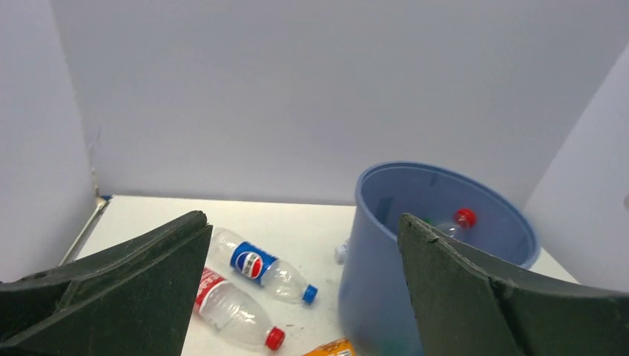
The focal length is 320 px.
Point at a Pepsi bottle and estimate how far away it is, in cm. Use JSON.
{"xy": [232, 251], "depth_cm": 61.1}
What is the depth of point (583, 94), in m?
0.801
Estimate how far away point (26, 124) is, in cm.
49.8
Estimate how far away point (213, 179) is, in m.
0.785
